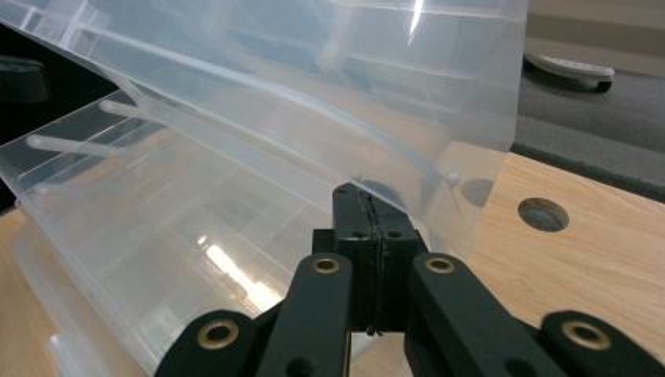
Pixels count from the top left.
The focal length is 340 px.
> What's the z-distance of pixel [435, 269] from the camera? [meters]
approximately 0.071 m
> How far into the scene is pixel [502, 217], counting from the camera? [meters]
approximately 0.373 m
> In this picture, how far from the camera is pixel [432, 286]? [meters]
approximately 0.065 m
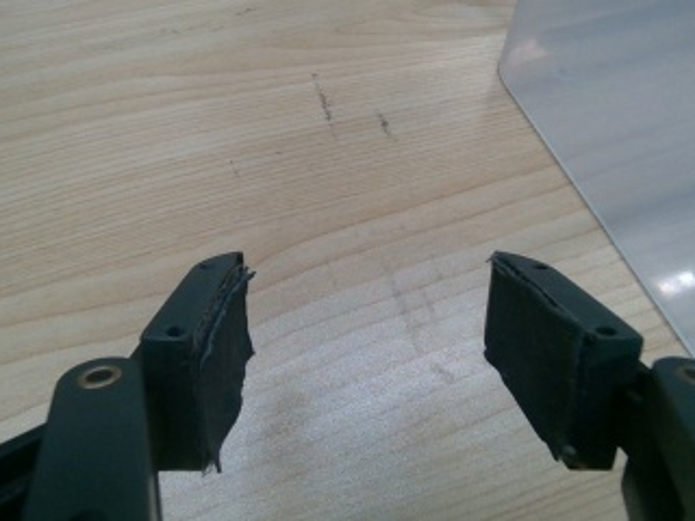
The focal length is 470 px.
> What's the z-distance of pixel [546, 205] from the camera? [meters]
approximately 0.177 m
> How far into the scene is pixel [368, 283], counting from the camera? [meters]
approximately 0.161 m
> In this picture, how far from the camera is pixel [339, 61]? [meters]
approximately 0.212 m
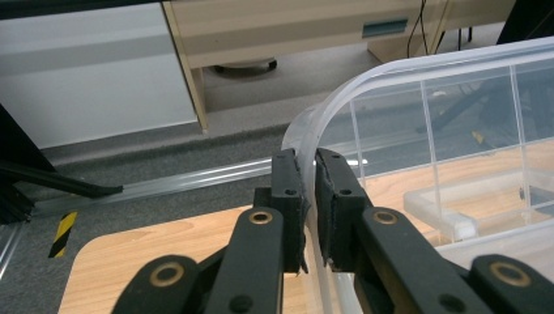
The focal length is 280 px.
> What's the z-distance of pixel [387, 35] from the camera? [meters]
approximately 1.301 m
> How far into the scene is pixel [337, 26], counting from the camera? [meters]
approximately 1.214 m
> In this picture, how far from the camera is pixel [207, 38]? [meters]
approximately 1.120 m
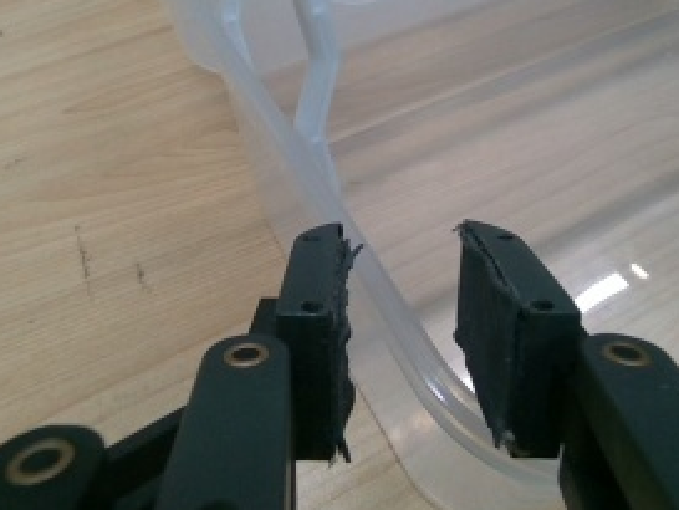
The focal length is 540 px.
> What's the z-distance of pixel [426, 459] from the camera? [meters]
approximately 0.184 m
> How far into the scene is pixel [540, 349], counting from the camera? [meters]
approximately 0.076 m
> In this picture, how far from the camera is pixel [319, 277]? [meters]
approximately 0.086 m
